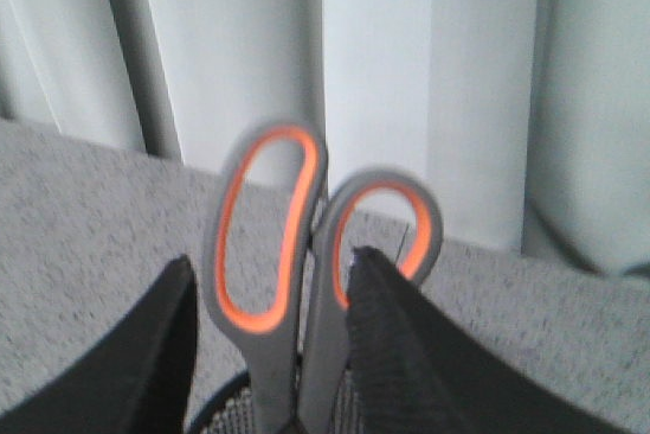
- What's the horizontal offset of the scissors located at (x=288, y=408) from the tool tip in this view? [mm] Roughly is fine.
- 4 millimeters right
- Along the approach axis only, how far from the fingertips to the scissors located at (x=288, y=408)? [mm] Roughly is fine.
- 53 millimeters
- In its own camera frame, must the tool tip rise or drop to point straight at the scissors located at (x=288, y=408)?
- Down
